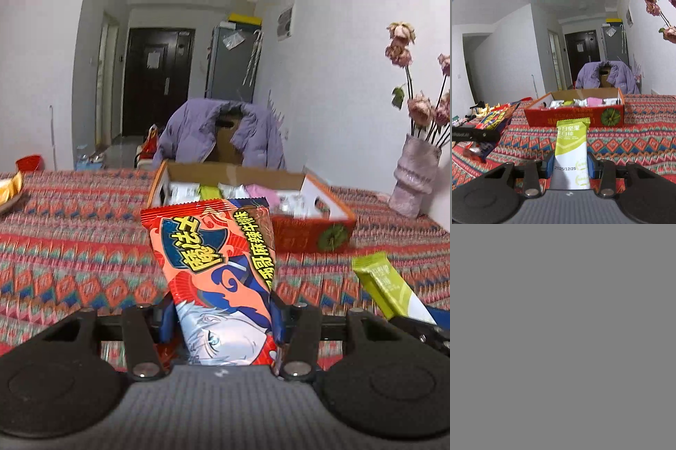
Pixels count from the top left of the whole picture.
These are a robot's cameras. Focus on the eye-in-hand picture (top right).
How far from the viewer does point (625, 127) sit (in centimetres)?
33.7

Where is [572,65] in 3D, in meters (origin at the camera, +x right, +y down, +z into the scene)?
(0.316, -1.789, 4.695)

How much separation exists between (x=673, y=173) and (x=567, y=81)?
462.6 cm

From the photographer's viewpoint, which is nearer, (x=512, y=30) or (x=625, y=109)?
(x=625, y=109)

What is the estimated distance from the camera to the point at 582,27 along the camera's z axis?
3.929 metres

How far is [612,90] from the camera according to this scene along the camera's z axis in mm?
521

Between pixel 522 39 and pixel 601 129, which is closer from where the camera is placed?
pixel 601 129

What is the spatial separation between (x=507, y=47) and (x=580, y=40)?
2.675 meters

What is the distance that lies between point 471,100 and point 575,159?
310.0 centimetres

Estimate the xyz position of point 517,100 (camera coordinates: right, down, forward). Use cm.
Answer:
(-128.6, -32.5, 333.8)

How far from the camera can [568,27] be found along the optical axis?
405.1cm

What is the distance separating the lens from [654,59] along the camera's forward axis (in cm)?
105.2

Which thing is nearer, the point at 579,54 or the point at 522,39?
the point at 522,39

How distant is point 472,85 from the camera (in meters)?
3.672

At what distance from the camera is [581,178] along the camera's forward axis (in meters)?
0.100

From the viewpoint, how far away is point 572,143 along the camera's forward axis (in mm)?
143

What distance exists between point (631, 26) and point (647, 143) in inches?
91.22
